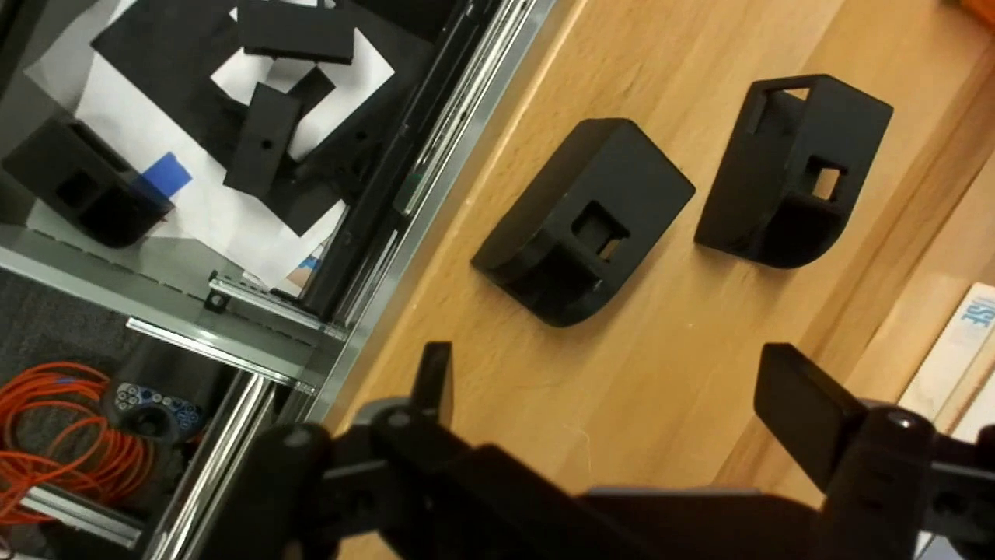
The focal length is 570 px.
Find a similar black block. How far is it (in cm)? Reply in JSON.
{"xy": [64, 164], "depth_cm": 36.6}
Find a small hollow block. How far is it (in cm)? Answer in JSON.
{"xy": [288, 29], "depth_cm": 38.8}
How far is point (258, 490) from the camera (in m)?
0.093
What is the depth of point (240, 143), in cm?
39.9
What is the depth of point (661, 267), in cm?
28.8
